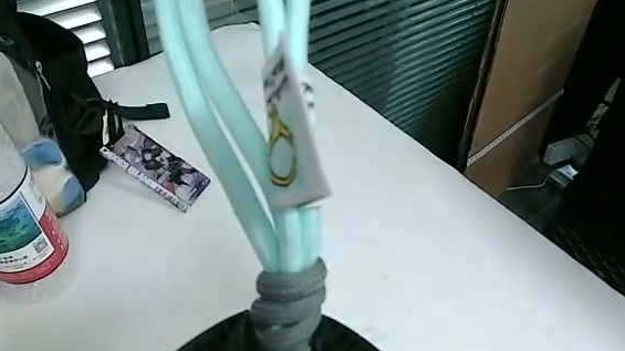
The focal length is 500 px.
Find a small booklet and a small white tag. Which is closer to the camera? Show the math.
Small booklet: at (136, 152), depth ≈ 52.6 cm
Small white tag: at (298, 179), depth ≈ 11.7 cm
Compare the depths: 11.7 < 52.6
Answer: small white tag
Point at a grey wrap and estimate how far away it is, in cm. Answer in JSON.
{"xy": [285, 315], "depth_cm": 12.4}
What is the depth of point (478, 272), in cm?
49.8
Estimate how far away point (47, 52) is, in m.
0.437
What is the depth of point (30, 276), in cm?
41.7
